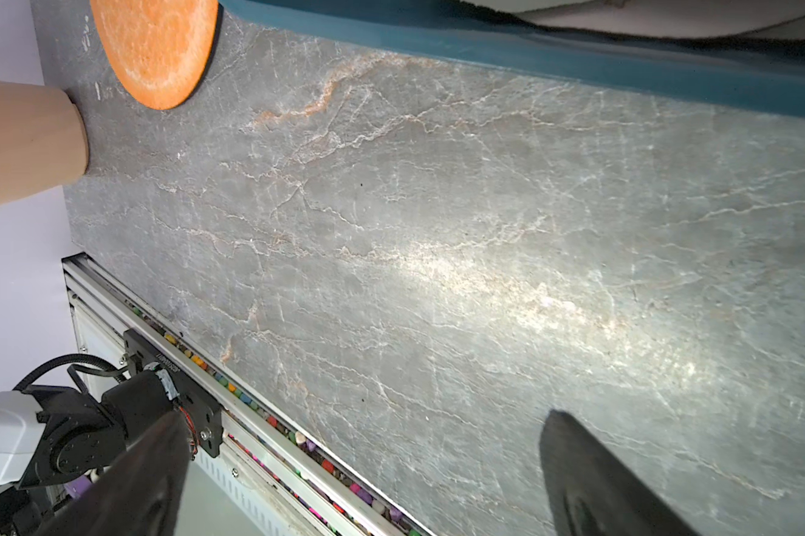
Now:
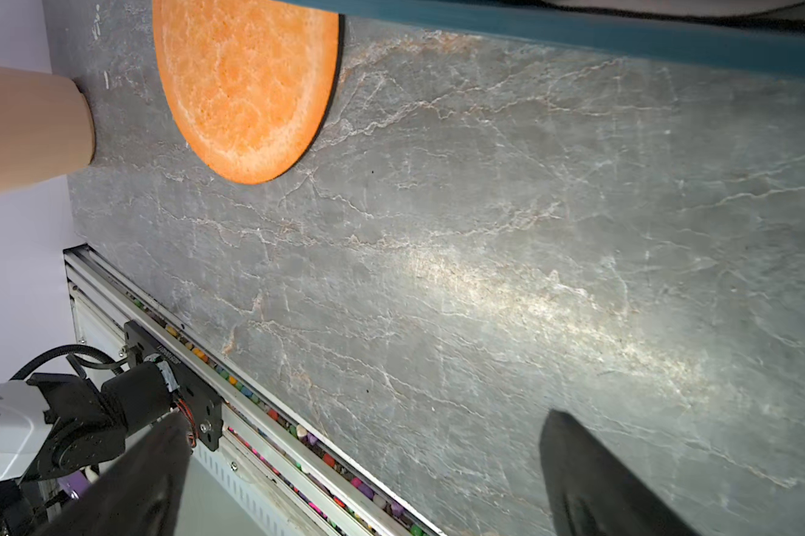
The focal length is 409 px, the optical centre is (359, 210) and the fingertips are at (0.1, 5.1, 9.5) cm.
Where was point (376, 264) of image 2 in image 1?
[367, 276]
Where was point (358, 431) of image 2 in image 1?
[355, 440]
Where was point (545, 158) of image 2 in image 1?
[531, 172]
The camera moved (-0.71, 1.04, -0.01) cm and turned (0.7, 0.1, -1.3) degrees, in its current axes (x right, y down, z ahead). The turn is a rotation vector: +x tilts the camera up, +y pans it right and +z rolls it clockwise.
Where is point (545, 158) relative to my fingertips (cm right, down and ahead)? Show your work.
Match in image 1: (531, 172)
Lens distortion: small
With the camera's turn undone = (531, 172) rotated by (-0.7, -0.1, 1.3) degrees = (531, 181)
Shift in y = 181 - 158 = 23 px
Pixels from centre = 181 - 210 = -29 px
Depth = (focal length * move down - pixels from centre * move ahead) / shift = (409 * 1.04 - (-29) * (-0.01)) / 23 = (425.36 - 0.29) / 23 = 425.07 / 23 = 18.5 cm
Right of the camera ~ 8.4 cm
Down from the camera ~ -2.2 cm
Offset = (right, down, depth) - fingertips = (8.4, -2.2, 18.5) - (0.1, 5.1, 9.5) = (8.3, -7.3, 9.0) cm
Is that point where the fingertips would close? no
